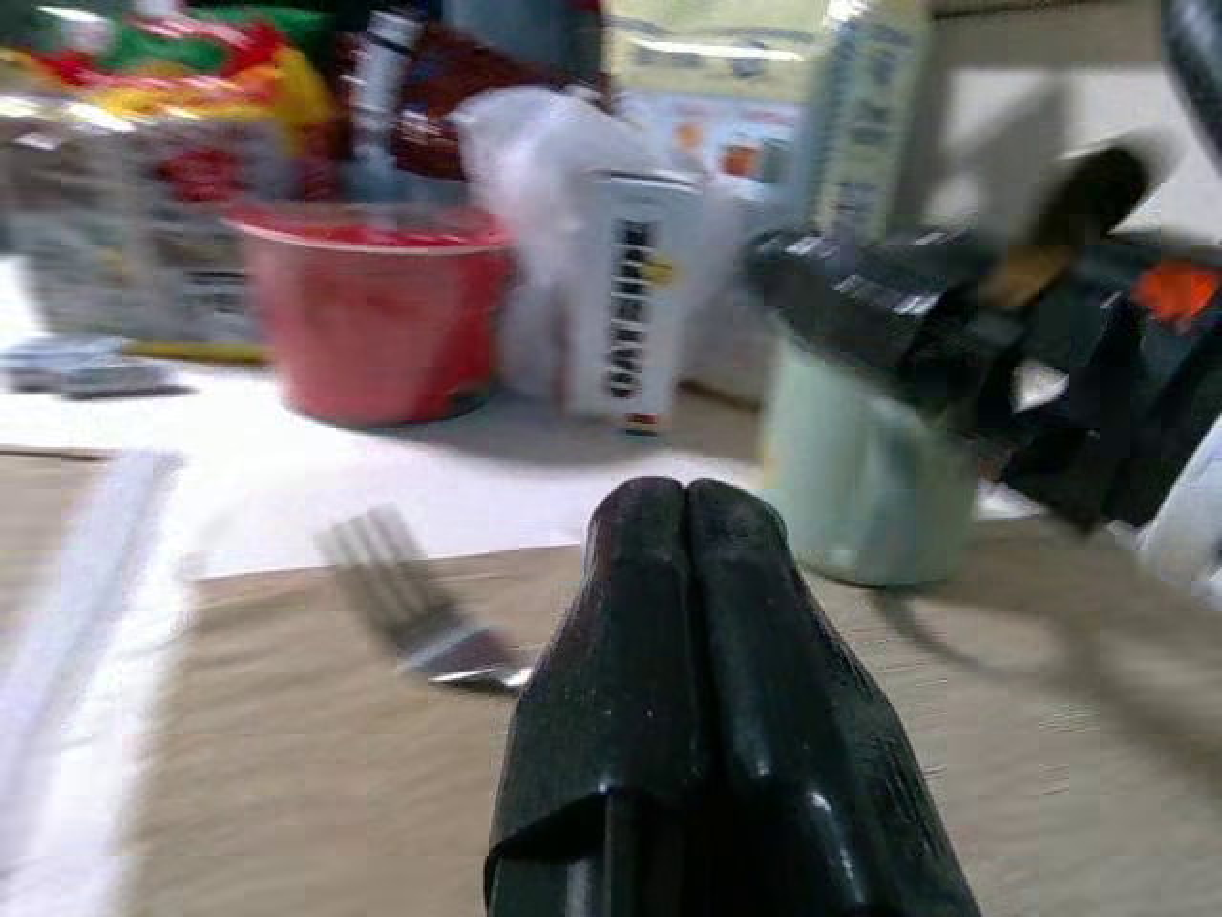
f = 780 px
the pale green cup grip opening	7.6 cm.
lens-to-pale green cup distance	23.8 cm.
